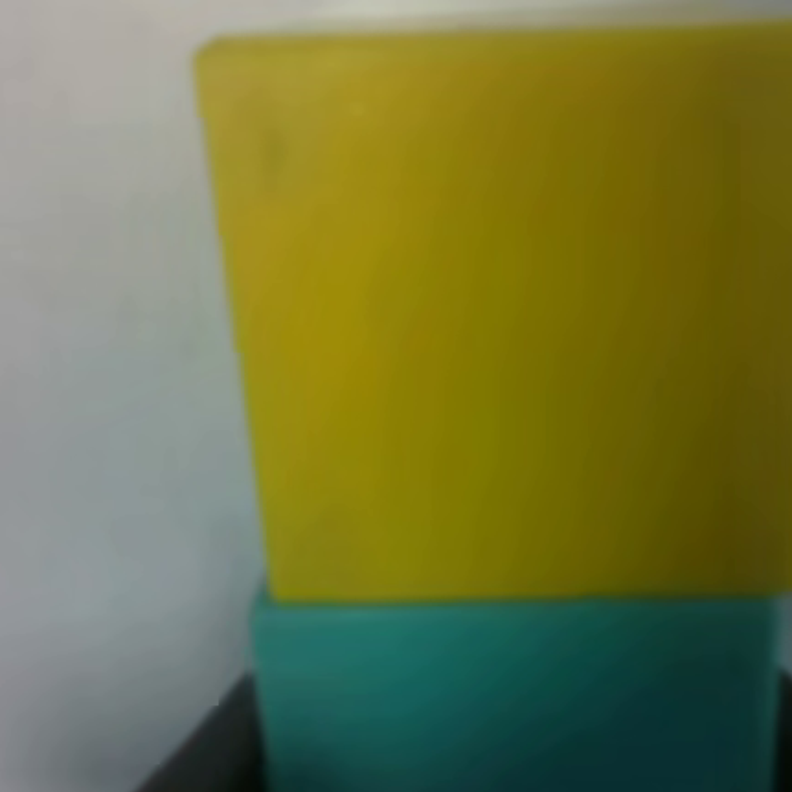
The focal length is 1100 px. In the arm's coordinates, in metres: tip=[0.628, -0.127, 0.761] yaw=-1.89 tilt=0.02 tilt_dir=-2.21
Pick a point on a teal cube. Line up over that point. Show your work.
Teal cube: pixel (519, 737)
Where the gripper would land: (492, 731)
Gap right in the image: about 0.000 m
Gap up in the image: about 0.015 m
Image right, in the arm's axes = (cos(yaw), sin(yaw)) = (cos(-1.89), sin(-1.89)) = (-0.314, -0.949)
Image up, in the arm's axes = (-sin(yaw), cos(yaw)) = (0.949, -0.314)
Move = gap right * image right + gap up * image up = 0.000 * (-0.314, -0.949) + 0.015 * (0.949, -0.314) = (0.014, -0.005) m
Goal = tip + move = (0.628, -0.127) + (0.014, -0.005) = (0.642, -0.132) m
Distance to move = sqrt(0.014^2 + (-0.005)^2) = 0.015 m
Lined up to begin with (within 0.02 m)? 0.015 < 0.02, so yes
